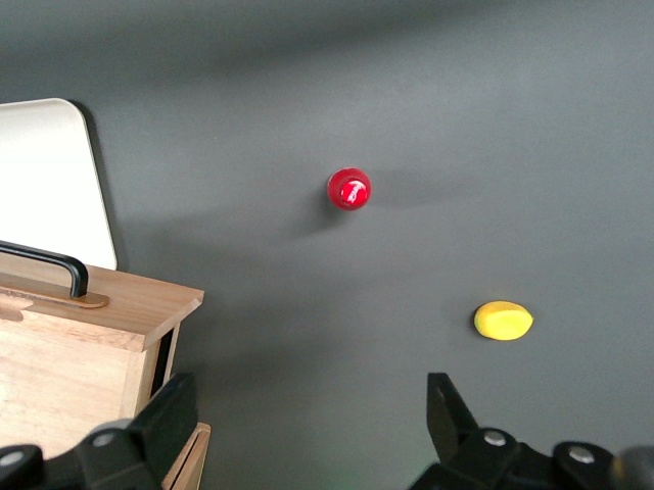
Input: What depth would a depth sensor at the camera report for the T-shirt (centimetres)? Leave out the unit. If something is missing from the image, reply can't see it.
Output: can't see it
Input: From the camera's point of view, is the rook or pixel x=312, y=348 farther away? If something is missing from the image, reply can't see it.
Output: can't see it
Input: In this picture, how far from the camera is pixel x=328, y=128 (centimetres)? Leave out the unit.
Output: 58
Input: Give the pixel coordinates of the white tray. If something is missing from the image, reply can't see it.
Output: x=51, y=173
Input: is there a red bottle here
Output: Yes.
